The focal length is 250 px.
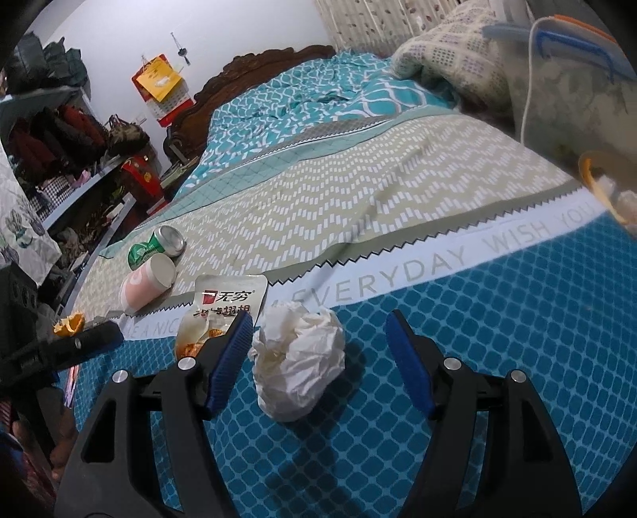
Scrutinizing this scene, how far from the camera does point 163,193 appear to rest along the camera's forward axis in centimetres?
167.7

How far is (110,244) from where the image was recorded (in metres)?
1.130

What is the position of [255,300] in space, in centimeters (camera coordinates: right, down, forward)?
(-5.5, 3.8, 20.9)

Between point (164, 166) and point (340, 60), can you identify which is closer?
point (340, 60)

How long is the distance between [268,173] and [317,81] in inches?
56.28

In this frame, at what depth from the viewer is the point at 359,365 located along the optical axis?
0.138 m

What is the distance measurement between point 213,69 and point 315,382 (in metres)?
2.379

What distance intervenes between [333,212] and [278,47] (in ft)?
7.406

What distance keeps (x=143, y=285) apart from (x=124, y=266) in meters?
0.331

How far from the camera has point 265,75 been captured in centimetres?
164.7

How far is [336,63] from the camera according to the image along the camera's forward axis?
1.543 m

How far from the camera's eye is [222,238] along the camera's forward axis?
331mm

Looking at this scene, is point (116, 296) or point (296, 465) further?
point (116, 296)

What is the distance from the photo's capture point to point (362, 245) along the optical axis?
0.210 m

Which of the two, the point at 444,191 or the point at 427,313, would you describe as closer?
the point at 427,313

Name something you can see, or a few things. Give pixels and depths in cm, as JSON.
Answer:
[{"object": "bed", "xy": [518, 319], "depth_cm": 11.0}, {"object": "crumpled white paper ball", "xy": [297, 361], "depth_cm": 11.1}]

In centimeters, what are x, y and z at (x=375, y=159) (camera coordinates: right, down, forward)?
(8.3, -14.0, 33.0)

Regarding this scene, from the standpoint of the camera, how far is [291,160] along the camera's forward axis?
469mm
